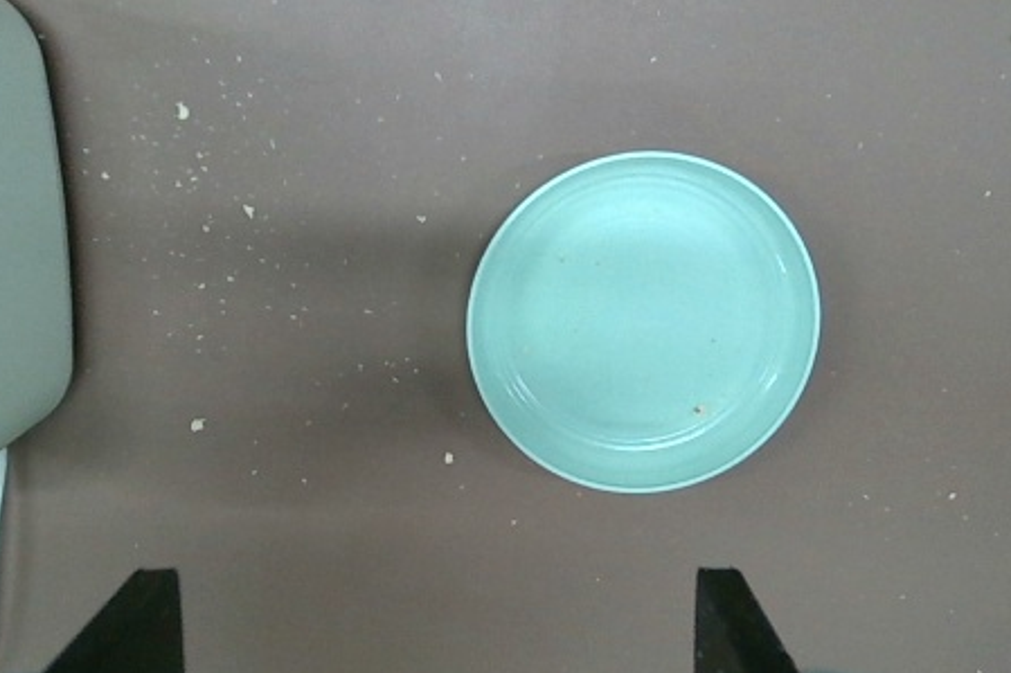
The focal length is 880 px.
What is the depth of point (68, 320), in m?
0.486
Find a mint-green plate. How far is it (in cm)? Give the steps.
Pixel: (647, 291)
Endpoints: (519, 447), (767, 199)
Apparent span = sqrt((767 - 519)^2 + (447 - 199)^2) = 351 px
Physical span ≈ 19.8 cm
Distance from the camera = focal length * physical span / apparent span = 880 * 19.8 / 351 = 49.6 cm
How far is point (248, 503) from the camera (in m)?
0.531
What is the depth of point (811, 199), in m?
0.498
